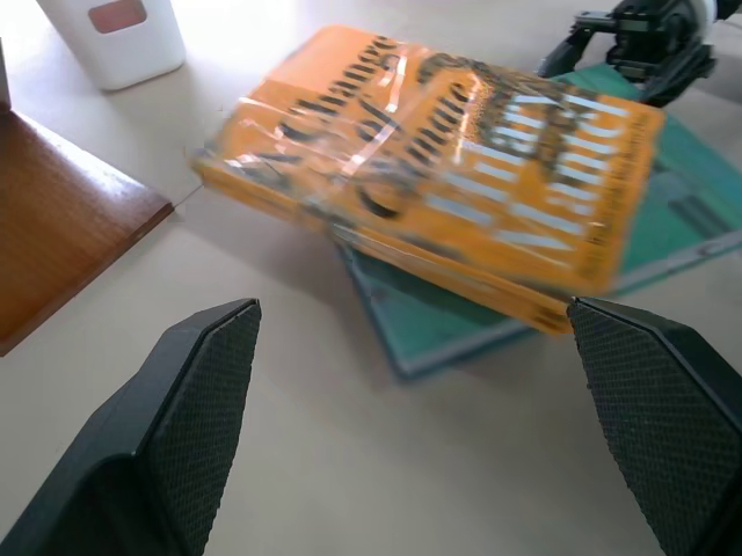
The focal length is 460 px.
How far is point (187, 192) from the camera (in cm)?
30.4
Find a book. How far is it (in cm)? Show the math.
Pixel: (490, 180)
Edges: (247, 96), (629, 229)
Size in the image = √((629 − 247)² + (229 − 96)²) = 404 px
Physical size ≈ 20.0 cm
Depth = focal length × physical size / size in the image = 460 × 20.0 / 404 = 22.8 cm
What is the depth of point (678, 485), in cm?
6.7
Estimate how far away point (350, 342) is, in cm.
22.1
